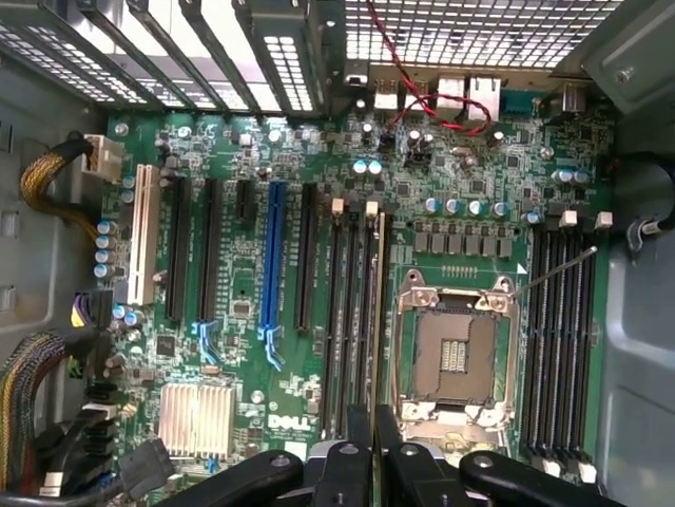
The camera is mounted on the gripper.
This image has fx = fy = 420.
### whether the spot at pixel [38, 247] is farther from the viewer than the spot at pixel [211, 141]
No.

### Work out how far the CPU socket @ [456, 354] is from the camera's viewpoint.
About 25.8 cm.

### What's the depth to the spot at pixel [27, 132]?
About 21.7 cm.

